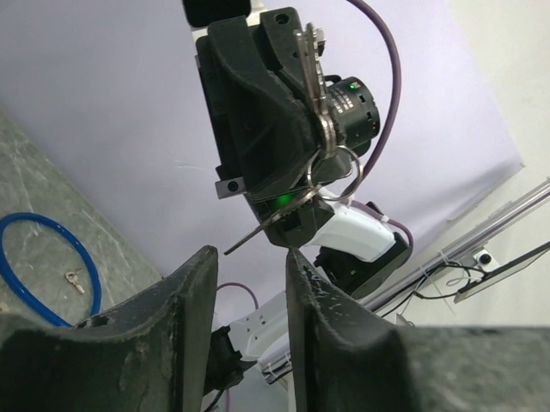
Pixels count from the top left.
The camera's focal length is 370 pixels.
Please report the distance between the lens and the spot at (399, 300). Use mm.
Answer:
914 mm
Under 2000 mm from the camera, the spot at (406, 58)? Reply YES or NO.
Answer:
YES
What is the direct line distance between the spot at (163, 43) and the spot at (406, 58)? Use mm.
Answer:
526 mm
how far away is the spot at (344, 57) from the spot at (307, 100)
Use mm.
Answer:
735 mm
